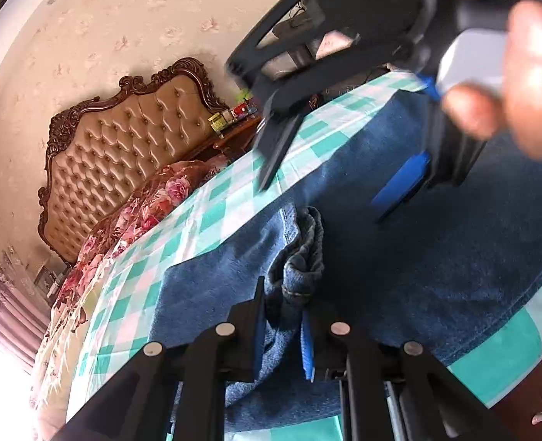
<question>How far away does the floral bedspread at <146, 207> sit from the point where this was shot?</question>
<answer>96.6 centimetres or so.</answer>
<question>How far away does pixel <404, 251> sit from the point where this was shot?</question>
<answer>14.3 centimetres or so.</answer>
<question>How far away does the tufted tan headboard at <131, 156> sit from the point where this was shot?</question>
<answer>141.9 centimetres or so.</answer>
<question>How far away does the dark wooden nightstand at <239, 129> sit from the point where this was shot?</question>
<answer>110.0 centimetres or so.</answer>
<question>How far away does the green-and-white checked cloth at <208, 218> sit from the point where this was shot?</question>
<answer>42.0 centimetres or so.</answer>
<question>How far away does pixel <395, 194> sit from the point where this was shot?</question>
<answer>14.2 centimetres or so.</answer>
